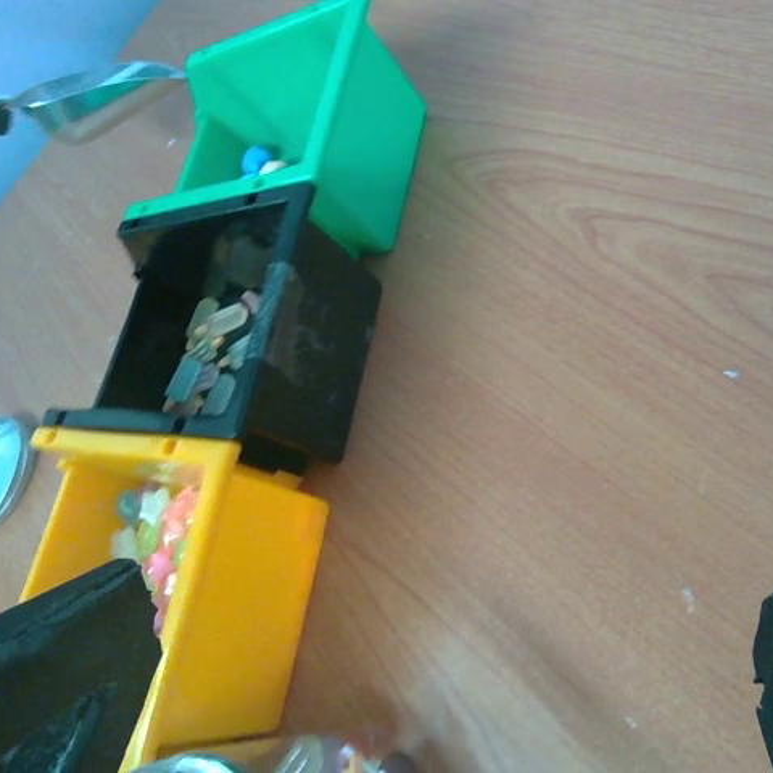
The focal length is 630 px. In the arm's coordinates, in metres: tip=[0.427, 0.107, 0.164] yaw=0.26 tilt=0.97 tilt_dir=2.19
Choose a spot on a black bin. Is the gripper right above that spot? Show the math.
Black bin: at (256, 242)
Spot straight below the gripper: (661, 650)
Offset right in the picture: about -0.171 m
Offset up in the picture: about 0.194 m
Picture right, in the arm's axes = (cos(yaw), sin(yaw)) = (cos(0.26), sin(0.26)) = (0.966, 0.257)
Picture up, in the arm's axes = (-sin(yaw), cos(yaw)) = (-0.257, 0.966)
Move = offset right * picture right + offset up * picture up = -0.171 * (0.966, 0.257) + 0.194 * (-0.257, 0.966) = (-0.215, 0.143) m
Target = tip + move = (0.427, 0.107) + (-0.215, 0.143) = (0.212, 0.250) m
Length of the move = sqrt((-0.215)^2 + 0.143^2) = 0.258 m
Lined up (within 0.02 m)? 0.258 >= 0.02, so no
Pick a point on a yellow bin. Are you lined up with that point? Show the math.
Yellow bin: at (232, 628)
Spot straight below the gripper: (661, 650)
Offset right in the picture: about -0.157 m
Offset up in the picture: about 0.006 m
Picture right, in the arm's axes = (cos(yaw), sin(yaw)) = (cos(0.26), sin(0.26)) = (0.966, 0.257)
Picture up, in the arm's axes = (-sin(yaw), cos(yaw)) = (-0.257, 0.966)
Move = offset right * picture right + offset up * picture up = -0.157 * (0.966, 0.257) + 0.006 * (-0.257, 0.966) = (-0.153, -0.035) m
Target = tip + move = (0.427, 0.107) + (-0.153, -0.035) = (0.274, 0.072) m
Length of the move = sqrt((-0.153)^2 + (-0.035)^2) = 0.157 m
Lined up (within 0.02 m)? 0.157 >= 0.02, so no
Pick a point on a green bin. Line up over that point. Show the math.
Green bin: at (308, 84)
Spot straight below the gripper: (661, 650)
Offset right in the picture: about -0.159 m
Offset up in the picture: about 0.311 m
Picture right, in the arm's axes = (cos(yaw), sin(yaw)) = (cos(0.26), sin(0.26)) = (0.966, 0.257)
Picture up, in the arm's axes = (-sin(yaw), cos(yaw)) = (-0.257, 0.966)
Move = offset right * picture right + offset up * picture up = -0.159 * (0.966, 0.257) + 0.311 * (-0.257, 0.966) = (-0.234, 0.260) m
Target = tip + move = (0.427, 0.107) + (-0.234, 0.260) = (0.193, 0.367) m
Length of the move = sqrt((-0.234)^2 + 0.260^2) = 0.350 m
Lined up already (within 0.02 m)? 0.350 >= 0.02, so no
